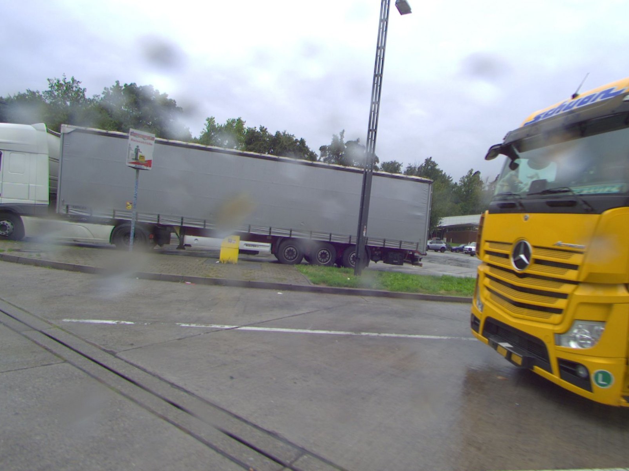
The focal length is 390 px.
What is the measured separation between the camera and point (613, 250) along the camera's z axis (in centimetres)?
343

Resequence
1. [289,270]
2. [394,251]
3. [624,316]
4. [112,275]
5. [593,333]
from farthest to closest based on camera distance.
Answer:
[394,251]
[289,270]
[112,275]
[593,333]
[624,316]

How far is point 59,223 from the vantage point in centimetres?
1360

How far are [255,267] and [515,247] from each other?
26.6 feet

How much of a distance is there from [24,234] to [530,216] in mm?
15097

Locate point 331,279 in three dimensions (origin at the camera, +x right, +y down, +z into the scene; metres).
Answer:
(0.46, 1.14, 10.32)

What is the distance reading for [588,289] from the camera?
12.0ft

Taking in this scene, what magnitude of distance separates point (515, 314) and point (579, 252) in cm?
110

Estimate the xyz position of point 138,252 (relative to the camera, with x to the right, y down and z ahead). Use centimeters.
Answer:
(-606, 58, 1370)

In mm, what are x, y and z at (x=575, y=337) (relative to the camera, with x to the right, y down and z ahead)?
(2642, 1000, 3773)

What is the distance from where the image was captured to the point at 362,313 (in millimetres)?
7592

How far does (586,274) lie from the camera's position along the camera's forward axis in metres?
3.65

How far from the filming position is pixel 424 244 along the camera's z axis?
1579 cm

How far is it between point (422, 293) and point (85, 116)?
1290 inches

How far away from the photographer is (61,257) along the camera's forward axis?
10474 millimetres

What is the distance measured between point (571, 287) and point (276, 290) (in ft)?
21.2

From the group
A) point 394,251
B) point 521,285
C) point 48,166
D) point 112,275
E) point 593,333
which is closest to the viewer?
point 593,333

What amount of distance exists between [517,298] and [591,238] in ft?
3.84

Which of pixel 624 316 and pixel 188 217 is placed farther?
pixel 188 217

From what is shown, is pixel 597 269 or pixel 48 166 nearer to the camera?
pixel 597 269

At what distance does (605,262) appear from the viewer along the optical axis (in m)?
3.48

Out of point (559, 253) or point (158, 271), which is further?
point (158, 271)

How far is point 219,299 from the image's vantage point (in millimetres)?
7594
